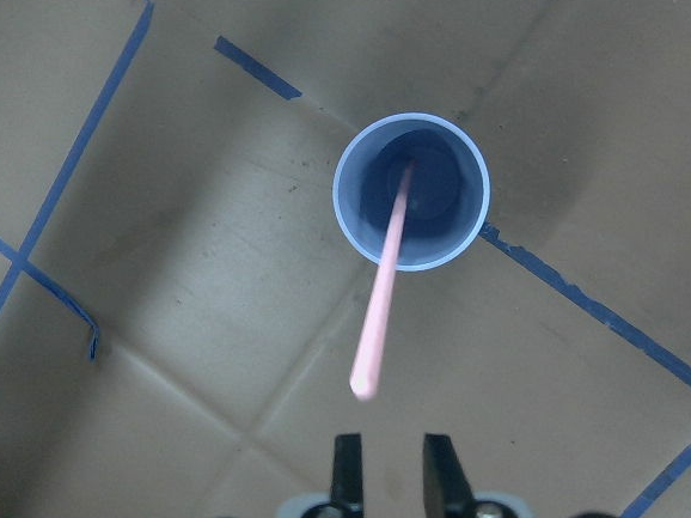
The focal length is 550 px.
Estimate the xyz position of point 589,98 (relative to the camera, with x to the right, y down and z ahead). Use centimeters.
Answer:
(15.5, -10.2, 34.8)

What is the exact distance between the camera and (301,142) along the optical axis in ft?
1.296

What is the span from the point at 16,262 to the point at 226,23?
0.867 ft

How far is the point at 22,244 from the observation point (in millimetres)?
461

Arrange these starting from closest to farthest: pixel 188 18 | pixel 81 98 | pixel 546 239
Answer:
pixel 546 239
pixel 188 18
pixel 81 98

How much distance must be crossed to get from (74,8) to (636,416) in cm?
50.1

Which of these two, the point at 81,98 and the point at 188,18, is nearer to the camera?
the point at 188,18

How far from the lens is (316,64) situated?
38.5 centimetres

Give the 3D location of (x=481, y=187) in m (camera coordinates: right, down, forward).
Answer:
(0.068, -0.036, 0.276)

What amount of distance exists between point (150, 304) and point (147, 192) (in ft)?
0.290

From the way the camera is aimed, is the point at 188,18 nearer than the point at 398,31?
No

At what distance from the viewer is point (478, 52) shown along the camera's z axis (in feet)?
1.181

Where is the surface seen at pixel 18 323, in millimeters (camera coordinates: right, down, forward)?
(-277, 55, 472)

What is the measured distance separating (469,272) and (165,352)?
0.808 feet

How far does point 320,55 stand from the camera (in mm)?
384

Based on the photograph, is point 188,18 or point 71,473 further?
point 71,473

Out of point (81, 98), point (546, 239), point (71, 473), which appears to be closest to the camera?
point (546, 239)

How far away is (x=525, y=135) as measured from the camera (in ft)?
1.181

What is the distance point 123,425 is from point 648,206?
16.91 inches

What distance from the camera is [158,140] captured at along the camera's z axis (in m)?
0.420

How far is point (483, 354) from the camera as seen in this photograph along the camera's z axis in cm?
38.5

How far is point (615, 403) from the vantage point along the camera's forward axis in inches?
14.50

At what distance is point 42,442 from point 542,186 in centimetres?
46.1
